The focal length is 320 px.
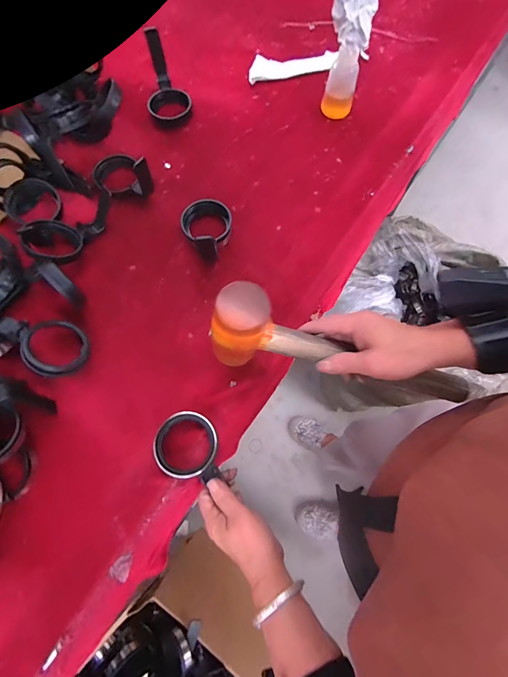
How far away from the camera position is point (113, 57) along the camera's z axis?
1.755 ft

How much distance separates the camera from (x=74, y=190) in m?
0.49

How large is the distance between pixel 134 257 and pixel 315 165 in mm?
324

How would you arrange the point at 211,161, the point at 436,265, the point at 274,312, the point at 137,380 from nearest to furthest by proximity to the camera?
the point at 137,380 < the point at 274,312 < the point at 211,161 < the point at 436,265

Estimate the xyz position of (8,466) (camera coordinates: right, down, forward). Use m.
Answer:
(-0.273, 0.143, 0.351)

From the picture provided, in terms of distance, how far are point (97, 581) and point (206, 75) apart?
78.2 cm

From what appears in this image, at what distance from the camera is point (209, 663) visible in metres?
0.58

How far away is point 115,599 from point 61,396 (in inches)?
9.73

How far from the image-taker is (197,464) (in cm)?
37.6

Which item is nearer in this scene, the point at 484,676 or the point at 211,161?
the point at 484,676

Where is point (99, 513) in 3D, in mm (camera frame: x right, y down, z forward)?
(-177, 200, 360)

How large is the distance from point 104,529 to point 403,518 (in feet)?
1.03

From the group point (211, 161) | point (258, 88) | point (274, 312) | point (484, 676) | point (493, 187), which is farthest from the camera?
point (493, 187)

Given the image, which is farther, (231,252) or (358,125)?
(358,125)

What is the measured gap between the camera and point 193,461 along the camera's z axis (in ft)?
1.23

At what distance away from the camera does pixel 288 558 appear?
35.50 inches

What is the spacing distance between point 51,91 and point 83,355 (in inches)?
18.38

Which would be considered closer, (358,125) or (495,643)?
(495,643)

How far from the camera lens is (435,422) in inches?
12.62

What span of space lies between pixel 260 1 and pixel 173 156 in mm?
460

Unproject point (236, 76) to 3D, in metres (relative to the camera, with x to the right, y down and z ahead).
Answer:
(-0.031, -0.477, 0.574)

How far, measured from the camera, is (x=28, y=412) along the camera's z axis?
1.223 ft

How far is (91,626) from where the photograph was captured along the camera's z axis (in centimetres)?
34.6
